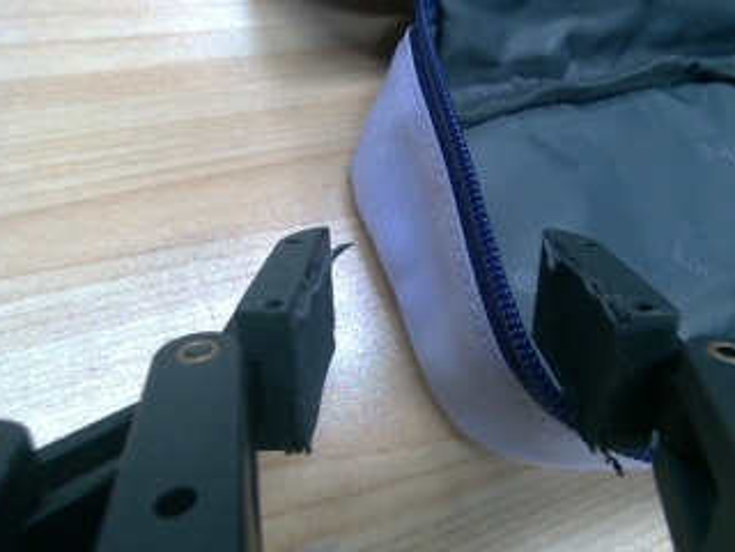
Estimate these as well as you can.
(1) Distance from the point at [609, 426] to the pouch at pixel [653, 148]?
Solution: It's about 0.116 m.
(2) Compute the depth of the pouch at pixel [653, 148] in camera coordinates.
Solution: Maybe 0.153 m.
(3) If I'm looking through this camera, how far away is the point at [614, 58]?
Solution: It's roughly 0.160 m from the lens.
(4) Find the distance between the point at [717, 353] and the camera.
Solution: The depth is 0.066 m.
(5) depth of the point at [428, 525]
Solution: Depth: 0.109 m.
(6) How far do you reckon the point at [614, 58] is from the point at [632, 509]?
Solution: My estimate is 0.139 m.
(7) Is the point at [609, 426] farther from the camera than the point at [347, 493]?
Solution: No
